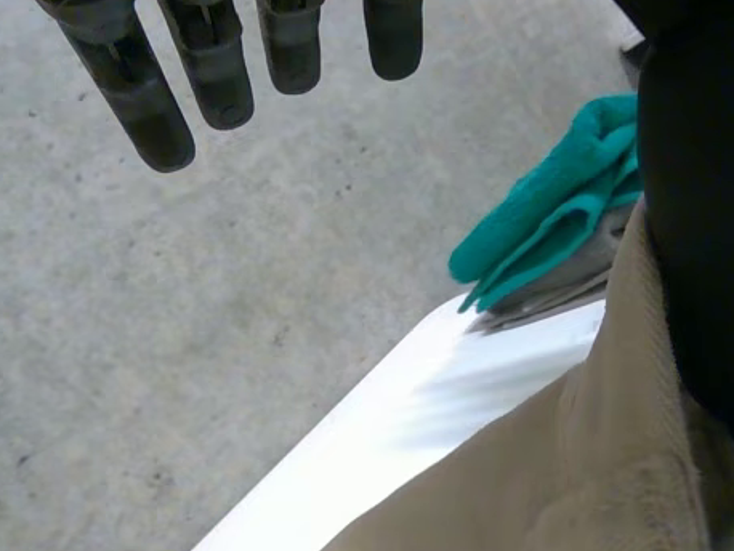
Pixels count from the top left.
Input: Can you tell how far pixel (x=518, y=305) is from the camera?
Output: 56.4 centimeters.
Input: how far away is pixel (x=422, y=410) from the camera in this shot
Output: 54.0 centimeters.
Input: Farther one, pixel (x=401, y=430) or pixel (x=436, y=212)?
Output: Pixel (x=436, y=212).
Input: What distance is pixel (x=345, y=237) from the camera at?
Output: 85.6 centimeters.
Input: What's the range from the camera to pixel (x=552, y=225)?
Output: 48.3 centimeters.
